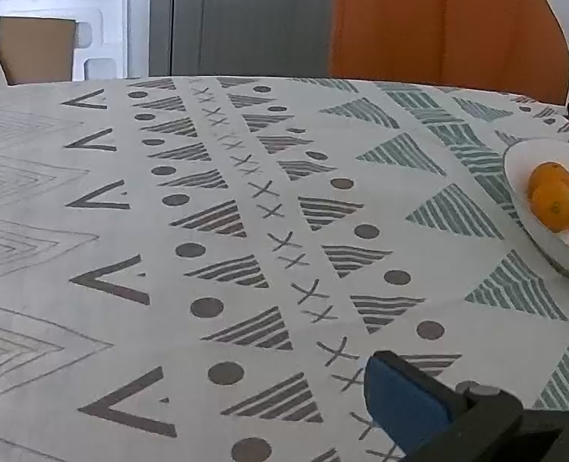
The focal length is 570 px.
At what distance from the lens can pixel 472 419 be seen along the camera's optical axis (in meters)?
0.088

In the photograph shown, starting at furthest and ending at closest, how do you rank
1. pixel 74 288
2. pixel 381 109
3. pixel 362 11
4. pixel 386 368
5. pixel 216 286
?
pixel 362 11, pixel 381 109, pixel 216 286, pixel 74 288, pixel 386 368

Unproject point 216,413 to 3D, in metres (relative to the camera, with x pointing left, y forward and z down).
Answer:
(0.031, 0.259, 0.087)

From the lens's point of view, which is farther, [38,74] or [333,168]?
[38,74]

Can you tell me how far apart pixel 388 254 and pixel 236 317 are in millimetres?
121

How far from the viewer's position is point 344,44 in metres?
0.769

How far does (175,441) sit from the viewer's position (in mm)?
241

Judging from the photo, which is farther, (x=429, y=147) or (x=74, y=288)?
(x=429, y=147)

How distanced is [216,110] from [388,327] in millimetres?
277

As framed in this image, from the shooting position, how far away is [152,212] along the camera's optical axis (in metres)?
0.368

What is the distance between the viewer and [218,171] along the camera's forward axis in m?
0.421

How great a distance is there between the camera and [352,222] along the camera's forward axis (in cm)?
39.9

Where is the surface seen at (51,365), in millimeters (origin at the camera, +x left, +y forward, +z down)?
(114, 258, 68)

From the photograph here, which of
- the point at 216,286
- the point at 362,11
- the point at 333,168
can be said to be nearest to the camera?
the point at 216,286

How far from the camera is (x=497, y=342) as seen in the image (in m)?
0.323

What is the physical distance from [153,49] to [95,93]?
4.196 feet

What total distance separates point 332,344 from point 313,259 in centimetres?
7.1

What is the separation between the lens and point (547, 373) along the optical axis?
30.8 cm

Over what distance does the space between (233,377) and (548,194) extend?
28.8cm

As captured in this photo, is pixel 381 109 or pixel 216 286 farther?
pixel 381 109

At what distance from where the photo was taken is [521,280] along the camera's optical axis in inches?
14.64

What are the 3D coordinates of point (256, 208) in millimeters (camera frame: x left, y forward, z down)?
(19, 386, -15)

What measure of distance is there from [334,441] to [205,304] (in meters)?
0.108
